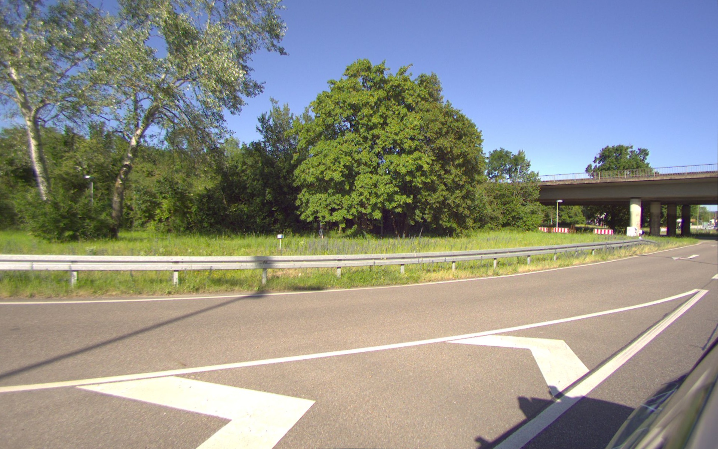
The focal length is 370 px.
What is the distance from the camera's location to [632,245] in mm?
19424

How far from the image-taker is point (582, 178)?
47643 millimetres

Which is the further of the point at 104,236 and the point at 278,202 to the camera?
the point at 278,202

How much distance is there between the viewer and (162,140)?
924 inches

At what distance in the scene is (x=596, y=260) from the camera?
1540 cm

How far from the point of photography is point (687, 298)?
7.65 metres

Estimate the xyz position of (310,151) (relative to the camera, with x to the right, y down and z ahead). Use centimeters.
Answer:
(-247, -378, 2122)

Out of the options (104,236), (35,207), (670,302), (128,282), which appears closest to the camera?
(670,302)

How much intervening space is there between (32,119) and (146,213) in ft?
47.9

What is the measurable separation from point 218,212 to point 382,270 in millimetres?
23894

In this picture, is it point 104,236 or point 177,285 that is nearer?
point 177,285

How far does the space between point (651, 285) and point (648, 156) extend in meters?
81.0

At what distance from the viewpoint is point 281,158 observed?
3082 centimetres

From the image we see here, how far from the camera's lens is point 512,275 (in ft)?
38.2

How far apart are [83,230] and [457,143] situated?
19.8m

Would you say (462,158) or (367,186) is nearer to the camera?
(367,186)

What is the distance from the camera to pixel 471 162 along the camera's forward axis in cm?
2370

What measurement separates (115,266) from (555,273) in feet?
40.0

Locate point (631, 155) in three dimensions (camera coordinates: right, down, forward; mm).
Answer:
(53471, -12055, 71613)

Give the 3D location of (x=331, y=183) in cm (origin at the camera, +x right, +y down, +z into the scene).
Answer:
(-128, -200, 2099)

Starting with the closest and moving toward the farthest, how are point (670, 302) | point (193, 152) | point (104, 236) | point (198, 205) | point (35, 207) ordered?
point (670, 302) → point (35, 207) → point (104, 236) → point (193, 152) → point (198, 205)

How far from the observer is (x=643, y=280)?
1013 centimetres

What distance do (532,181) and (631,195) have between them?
54.7 feet
